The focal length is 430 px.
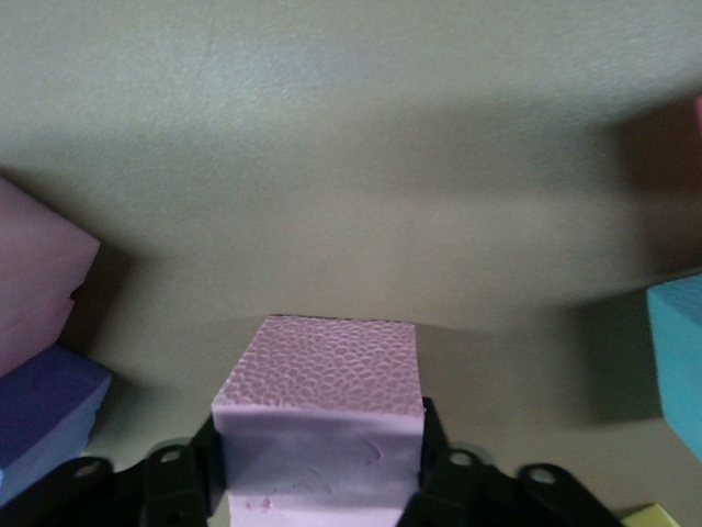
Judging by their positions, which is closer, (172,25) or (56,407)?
(172,25)

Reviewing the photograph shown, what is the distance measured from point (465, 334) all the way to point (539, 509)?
0.082m

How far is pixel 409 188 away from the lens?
155 millimetres

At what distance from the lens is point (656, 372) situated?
16.8 cm

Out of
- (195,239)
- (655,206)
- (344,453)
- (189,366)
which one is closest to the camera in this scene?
(344,453)

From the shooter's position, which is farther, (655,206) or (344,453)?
(655,206)

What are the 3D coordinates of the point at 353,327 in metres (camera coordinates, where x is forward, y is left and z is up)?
(0.169, 0.000, -0.024)

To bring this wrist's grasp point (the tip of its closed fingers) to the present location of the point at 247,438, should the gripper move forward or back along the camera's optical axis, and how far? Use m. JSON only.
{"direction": "back", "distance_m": 0.037}

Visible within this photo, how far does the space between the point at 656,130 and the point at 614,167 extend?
1.6 cm

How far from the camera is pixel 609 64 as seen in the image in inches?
5.31

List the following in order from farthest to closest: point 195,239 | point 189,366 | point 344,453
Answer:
1. point 189,366
2. point 195,239
3. point 344,453

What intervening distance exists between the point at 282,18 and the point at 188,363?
14.6 cm

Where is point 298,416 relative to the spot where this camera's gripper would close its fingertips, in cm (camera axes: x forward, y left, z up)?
(-4.0, 0.6, 1.9)

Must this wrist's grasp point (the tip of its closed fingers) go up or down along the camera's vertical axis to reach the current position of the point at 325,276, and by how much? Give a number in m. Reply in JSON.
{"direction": "up", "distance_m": 0.059}

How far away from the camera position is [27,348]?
0.174 m

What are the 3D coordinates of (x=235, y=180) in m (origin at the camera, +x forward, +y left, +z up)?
(0.161, 0.045, 0.033)

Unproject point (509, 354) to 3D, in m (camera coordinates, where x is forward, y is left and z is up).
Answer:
(0.173, -0.063, -0.035)

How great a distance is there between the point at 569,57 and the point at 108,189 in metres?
0.174

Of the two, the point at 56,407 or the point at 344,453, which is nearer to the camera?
the point at 344,453

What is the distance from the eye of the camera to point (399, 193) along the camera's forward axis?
0.156 metres

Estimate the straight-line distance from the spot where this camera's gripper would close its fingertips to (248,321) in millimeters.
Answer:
55

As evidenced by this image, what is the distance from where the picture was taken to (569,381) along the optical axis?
174mm

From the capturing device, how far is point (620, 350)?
16.7 cm

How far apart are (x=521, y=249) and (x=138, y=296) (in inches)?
6.25

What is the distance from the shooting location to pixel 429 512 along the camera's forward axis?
0.086m

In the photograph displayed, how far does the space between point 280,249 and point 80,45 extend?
0.332 feet

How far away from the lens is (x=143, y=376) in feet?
0.647
